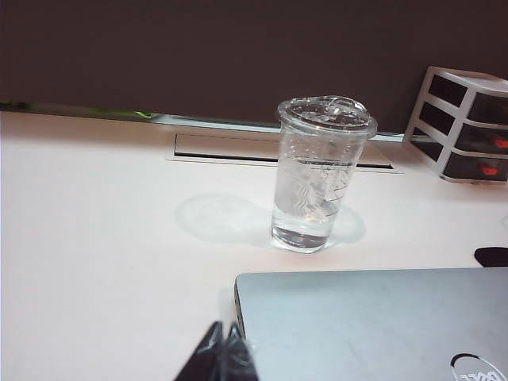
Q: If a curtain were drawn across the photo starting from the left edge, would the laptop be hidden before the centre is?
A: no
Q: Pushing it away from the image centre, which direction does the laptop go: left or right?
A: right
